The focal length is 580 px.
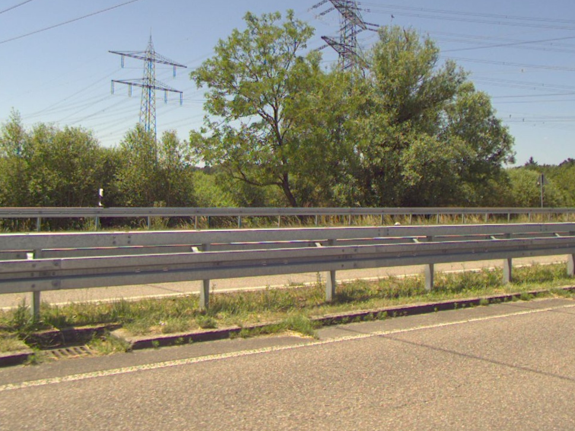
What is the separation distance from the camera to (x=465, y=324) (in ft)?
22.7

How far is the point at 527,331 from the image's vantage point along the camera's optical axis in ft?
21.9

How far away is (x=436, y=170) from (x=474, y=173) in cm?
304

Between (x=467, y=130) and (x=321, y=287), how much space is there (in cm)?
3750

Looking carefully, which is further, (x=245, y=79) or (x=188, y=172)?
(x=245, y=79)

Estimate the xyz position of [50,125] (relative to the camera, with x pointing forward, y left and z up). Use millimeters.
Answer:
(26773, 11346, 4130)

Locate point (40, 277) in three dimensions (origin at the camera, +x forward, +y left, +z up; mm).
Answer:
(5594, 2445, -599)

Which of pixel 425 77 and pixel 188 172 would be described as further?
pixel 425 77

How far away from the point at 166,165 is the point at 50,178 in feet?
21.2

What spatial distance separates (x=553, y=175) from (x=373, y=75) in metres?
25.3

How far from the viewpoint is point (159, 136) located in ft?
99.7

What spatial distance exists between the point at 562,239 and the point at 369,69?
104 feet

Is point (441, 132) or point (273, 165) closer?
point (273, 165)

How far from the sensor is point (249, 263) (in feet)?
23.3

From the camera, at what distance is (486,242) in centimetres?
992

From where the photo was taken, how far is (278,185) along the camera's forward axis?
131 feet

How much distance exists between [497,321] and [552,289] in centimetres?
281

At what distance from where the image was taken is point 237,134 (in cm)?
3491

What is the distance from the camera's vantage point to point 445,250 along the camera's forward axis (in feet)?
30.3

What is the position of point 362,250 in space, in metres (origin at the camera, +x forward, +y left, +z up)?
(8.28, -1.02, -0.46)

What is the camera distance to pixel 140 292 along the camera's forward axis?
24.5 feet

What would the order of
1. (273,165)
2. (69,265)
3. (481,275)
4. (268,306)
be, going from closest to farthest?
1. (69,265)
2. (268,306)
3. (481,275)
4. (273,165)

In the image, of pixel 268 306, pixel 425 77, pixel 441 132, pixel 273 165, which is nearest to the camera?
pixel 268 306
